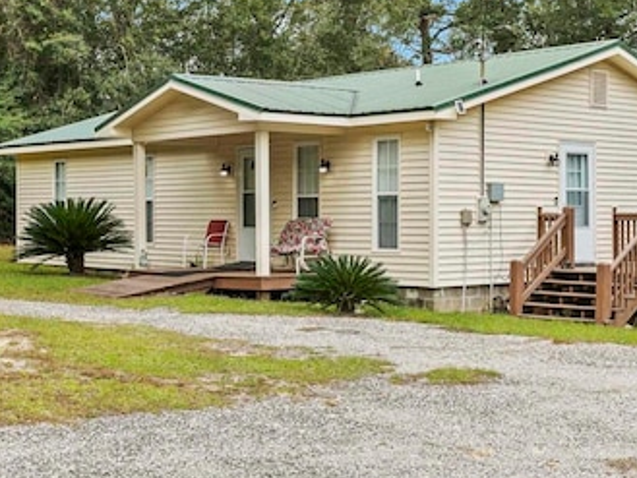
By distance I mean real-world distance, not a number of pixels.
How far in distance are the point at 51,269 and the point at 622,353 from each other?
510 inches

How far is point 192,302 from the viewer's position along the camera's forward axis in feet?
47.7

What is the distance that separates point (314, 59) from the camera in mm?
34018

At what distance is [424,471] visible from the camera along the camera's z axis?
18.9 ft

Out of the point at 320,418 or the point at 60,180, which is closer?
the point at 320,418

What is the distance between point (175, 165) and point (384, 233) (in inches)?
204

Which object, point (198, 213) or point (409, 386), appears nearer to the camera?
point (409, 386)

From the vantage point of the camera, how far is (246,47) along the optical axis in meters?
34.3

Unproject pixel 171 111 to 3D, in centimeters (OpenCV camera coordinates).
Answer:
(-228, -198, 1717)

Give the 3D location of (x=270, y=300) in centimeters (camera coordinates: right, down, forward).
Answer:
(-68, 87, 1547)

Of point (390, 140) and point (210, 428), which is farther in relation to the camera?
point (390, 140)

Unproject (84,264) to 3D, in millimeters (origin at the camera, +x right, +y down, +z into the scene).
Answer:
(-4350, 467, 20629)

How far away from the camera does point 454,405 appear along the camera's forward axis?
761cm

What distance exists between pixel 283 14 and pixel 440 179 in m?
21.1

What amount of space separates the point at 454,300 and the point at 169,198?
6382mm

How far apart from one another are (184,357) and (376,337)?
8.55 ft

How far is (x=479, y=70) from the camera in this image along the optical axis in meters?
16.6

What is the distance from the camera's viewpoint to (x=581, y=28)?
2871cm

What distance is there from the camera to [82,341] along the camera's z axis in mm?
10193

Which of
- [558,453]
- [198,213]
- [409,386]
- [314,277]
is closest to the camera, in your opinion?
[558,453]

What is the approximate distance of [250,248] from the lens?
17.7 metres

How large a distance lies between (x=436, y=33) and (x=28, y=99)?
41.3 ft

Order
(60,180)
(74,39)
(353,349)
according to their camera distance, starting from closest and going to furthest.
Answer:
1. (353,349)
2. (60,180)
3. (74,39)
